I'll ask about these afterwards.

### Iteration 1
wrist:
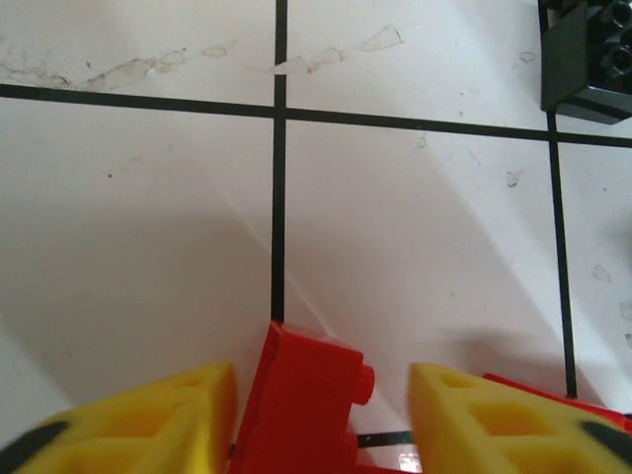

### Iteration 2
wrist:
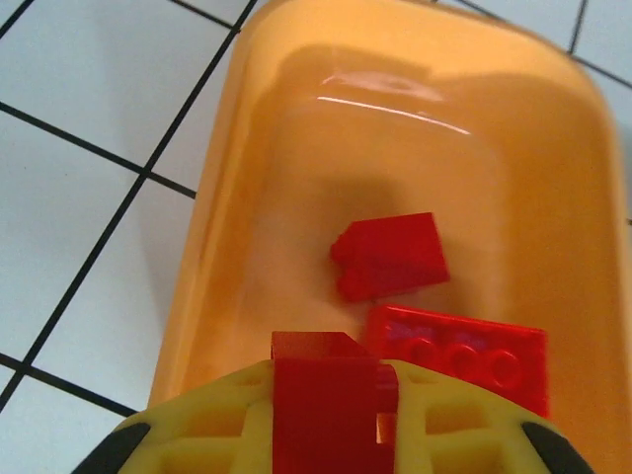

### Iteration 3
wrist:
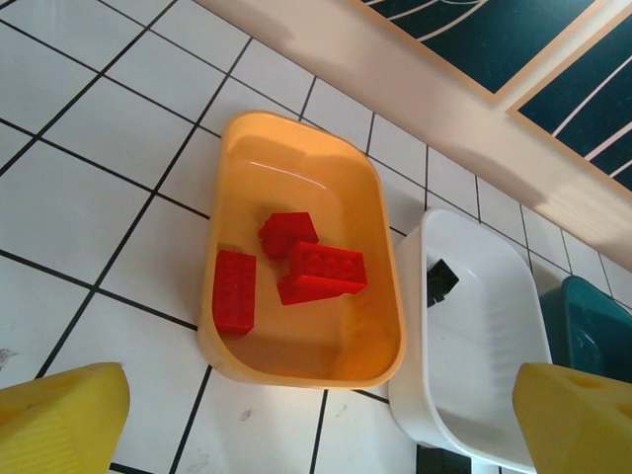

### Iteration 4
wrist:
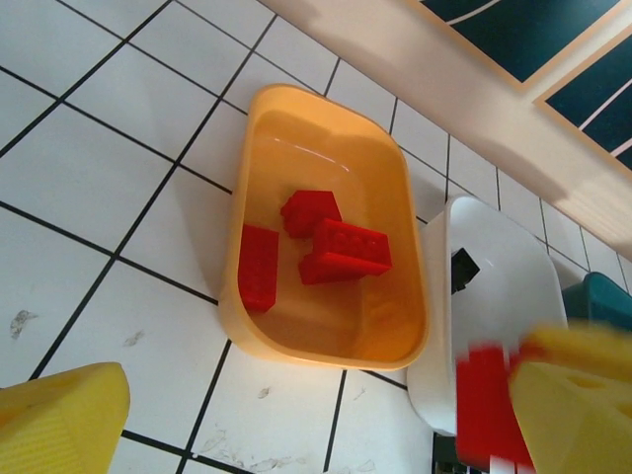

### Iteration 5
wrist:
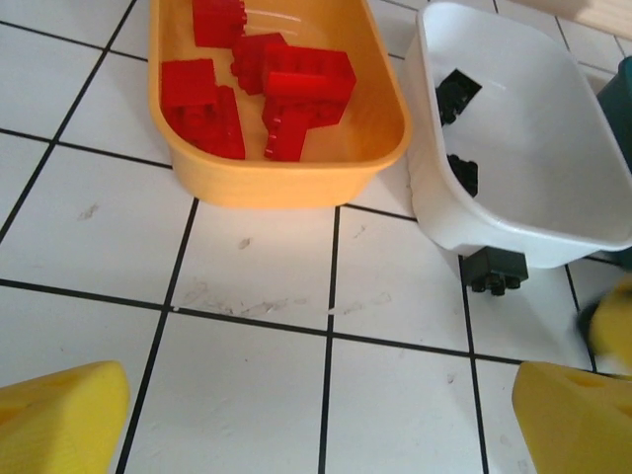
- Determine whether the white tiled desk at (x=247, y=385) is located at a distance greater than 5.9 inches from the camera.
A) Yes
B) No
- A)
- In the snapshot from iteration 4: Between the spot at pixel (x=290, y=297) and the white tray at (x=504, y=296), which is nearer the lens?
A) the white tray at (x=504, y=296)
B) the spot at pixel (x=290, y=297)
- B)
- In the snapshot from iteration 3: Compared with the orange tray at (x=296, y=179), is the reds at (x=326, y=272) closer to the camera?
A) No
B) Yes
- B)
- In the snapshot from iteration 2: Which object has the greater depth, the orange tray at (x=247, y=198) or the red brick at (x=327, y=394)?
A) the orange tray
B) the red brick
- A)
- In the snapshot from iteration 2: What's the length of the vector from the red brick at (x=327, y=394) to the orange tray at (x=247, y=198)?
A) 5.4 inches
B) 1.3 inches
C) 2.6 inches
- A)
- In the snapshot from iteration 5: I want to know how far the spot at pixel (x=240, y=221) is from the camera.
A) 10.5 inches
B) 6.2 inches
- A)
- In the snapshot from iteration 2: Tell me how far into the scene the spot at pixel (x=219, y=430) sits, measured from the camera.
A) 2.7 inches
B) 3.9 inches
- A)
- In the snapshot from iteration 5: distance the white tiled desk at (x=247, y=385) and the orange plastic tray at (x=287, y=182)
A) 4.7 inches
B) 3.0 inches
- A)
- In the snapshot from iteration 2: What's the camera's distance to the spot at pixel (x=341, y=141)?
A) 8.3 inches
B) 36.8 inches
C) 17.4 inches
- A)
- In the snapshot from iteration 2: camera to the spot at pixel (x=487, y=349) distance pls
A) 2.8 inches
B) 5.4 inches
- B)
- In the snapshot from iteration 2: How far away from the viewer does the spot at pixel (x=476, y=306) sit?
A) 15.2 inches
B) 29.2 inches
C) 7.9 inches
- C)
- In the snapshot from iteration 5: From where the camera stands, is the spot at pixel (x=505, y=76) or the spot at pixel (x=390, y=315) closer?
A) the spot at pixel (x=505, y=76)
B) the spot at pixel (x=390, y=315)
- B)
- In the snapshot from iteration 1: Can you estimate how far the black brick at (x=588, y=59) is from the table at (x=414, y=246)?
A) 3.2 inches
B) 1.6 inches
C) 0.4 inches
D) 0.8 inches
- A)
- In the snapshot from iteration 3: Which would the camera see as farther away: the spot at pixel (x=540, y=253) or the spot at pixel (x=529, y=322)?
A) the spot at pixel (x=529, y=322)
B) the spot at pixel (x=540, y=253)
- B)
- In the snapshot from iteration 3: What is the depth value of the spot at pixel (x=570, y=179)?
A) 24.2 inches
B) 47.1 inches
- A)
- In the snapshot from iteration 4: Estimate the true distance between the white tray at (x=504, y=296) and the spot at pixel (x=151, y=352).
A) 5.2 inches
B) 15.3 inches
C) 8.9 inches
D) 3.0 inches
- B)
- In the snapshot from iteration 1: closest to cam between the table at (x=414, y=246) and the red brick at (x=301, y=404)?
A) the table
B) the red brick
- B)
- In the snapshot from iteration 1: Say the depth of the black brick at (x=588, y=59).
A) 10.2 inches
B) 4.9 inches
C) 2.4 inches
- B)
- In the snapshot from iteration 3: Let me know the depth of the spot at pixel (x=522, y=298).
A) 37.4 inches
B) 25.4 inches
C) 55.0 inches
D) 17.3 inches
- D)
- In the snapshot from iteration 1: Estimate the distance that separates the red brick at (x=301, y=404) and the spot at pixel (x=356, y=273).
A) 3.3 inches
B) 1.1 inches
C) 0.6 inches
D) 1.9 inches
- D)
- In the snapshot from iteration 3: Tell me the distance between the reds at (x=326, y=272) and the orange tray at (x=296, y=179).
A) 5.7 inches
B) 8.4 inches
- A)
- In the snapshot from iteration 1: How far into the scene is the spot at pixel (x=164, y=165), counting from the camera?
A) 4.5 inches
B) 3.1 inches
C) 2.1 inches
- A)
